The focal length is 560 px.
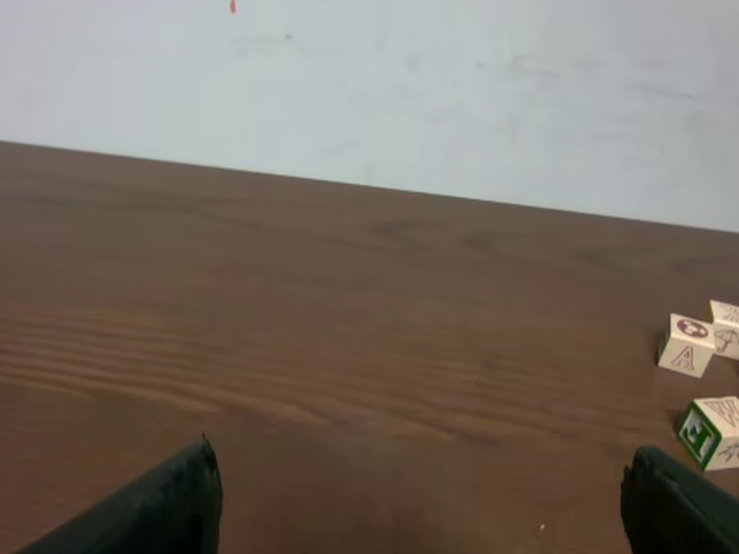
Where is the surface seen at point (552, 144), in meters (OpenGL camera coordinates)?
(0.192, 0.138, -0.566)

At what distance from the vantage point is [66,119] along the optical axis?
0.629 m

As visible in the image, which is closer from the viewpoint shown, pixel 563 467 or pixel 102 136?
pixel 563 467

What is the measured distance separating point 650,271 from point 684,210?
0.441 ft

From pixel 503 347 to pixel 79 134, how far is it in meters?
0.519

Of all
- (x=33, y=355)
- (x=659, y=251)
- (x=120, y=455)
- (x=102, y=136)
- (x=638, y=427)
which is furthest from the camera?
(x=102, y=136)

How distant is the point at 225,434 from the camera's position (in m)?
0.312

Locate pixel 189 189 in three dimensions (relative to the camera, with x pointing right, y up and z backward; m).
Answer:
(-0.179, 0.088, -0.579)

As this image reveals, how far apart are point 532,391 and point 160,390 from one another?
0.228m

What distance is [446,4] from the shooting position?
1.685 feet

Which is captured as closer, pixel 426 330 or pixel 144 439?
pixel 144 439

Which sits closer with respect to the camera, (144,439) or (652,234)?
(144,439)

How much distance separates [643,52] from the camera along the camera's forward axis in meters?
0.507

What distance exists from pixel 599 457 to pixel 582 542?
2.39 inches

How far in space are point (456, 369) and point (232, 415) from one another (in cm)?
14.3

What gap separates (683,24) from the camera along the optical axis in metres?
0.490

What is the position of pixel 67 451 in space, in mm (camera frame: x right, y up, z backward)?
(-153, -90, -299)

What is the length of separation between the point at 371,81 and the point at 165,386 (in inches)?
14.25

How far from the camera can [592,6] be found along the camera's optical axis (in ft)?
1.624

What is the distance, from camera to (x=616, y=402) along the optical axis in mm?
349

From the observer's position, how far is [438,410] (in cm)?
33.6

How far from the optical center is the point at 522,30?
514 mm

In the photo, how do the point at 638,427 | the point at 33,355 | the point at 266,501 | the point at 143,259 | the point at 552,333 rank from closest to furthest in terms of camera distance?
the point at 266,501
the point at 638,427
the point at 33,355
the point at 552,333
the point at 143,259
